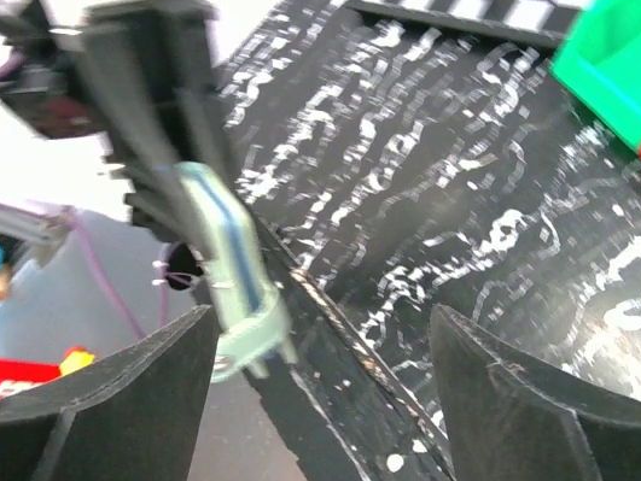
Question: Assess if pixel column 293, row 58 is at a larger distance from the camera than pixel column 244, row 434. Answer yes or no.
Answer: yes

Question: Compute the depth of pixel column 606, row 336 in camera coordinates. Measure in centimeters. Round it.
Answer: 39

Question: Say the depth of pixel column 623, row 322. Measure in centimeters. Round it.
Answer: 39

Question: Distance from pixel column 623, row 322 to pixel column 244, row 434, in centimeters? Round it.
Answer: 40

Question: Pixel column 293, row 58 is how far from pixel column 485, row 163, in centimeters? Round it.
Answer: 34

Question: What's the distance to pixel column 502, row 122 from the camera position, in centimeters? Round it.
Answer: 51

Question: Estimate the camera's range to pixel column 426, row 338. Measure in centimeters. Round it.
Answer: 47

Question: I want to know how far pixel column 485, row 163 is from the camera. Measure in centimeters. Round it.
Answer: 50

